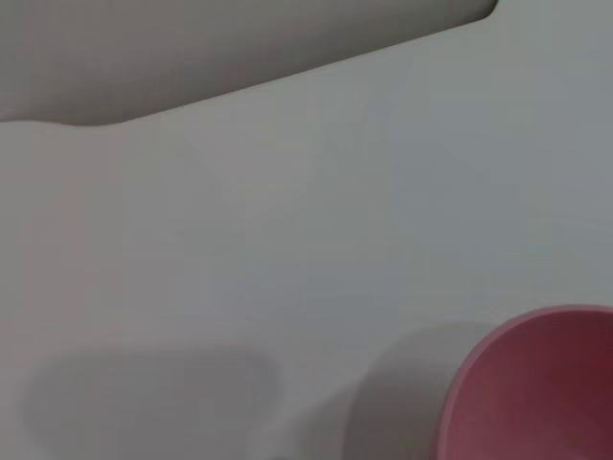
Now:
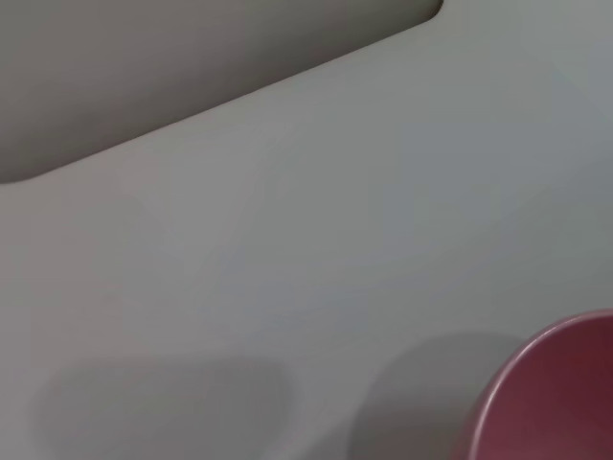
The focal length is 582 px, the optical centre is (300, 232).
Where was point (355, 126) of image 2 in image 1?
[409, 107]
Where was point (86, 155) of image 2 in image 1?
[158, 110]
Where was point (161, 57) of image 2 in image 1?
[238, 26]
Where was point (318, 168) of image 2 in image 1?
[372, 140]
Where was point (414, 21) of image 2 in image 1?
[467, 19]
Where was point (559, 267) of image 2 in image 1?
[590, 251]
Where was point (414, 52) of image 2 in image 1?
[467, 46]
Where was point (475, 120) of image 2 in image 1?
[521, 113]
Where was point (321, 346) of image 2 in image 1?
[367, 295]
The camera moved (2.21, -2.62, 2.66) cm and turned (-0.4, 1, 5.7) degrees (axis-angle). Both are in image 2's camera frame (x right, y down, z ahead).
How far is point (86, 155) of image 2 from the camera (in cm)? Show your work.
In image 1: (158, 110)
Lens distortion: small
With the camera's turn undone = (158, 110) rotated by (0.4, -1, -5.7) degrees = (135, 120)
Disparity in x = 135 - 86 = 49 px
Pixels from centre = 135 - 300 = -165 px
Depth = (focal length · move right - pixels from centre · move ahead) / disparity = (582 · 2.21 - (-165) · 2.66) / 49 = (1286.22 - (-438.9)) / 49 = 1725.12 / 49 = 35.2 cm
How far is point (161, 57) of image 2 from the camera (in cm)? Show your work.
In image 1: (238, 26)
Lens distortion: small
With the camera's turn undone = (238, 26) rotated by (0.4, -1, -5.7) degrees = (207, 29)
Disparity in x = 207 - 161 = 46 px
Pixels from centre = 207 - 300 = -93 px
Depth = (focal length · move right - pixels from centre · move ahead) / disparity = (582 · 2.21 - (-93) · 2.66) / 46 = (1286.22 - (-247.38)) / 46 = 1533.6 / 46 = 33.3 cm
